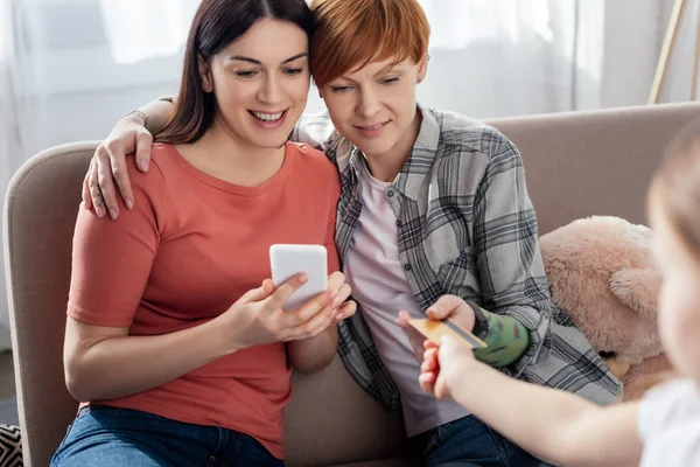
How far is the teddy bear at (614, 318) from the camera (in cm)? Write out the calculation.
Edge pixels: (592, 215), (629, 400)
Real span ≈ 34.5 cm
Span in the image = sqrt((629 - 592)^2 + (400 - 215)^2) = 189 px
Focal length ≈ 950 px
Distance from the camera = focal length * real span / span in the image = 950 * 34.5 / 189 = 173.4 cm
